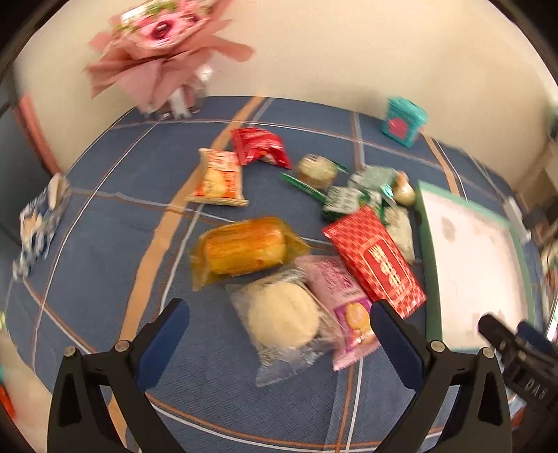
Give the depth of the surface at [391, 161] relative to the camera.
12.4 in

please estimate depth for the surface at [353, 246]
7.1 in

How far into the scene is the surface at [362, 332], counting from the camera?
5.9 in

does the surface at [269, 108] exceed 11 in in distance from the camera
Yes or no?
yes

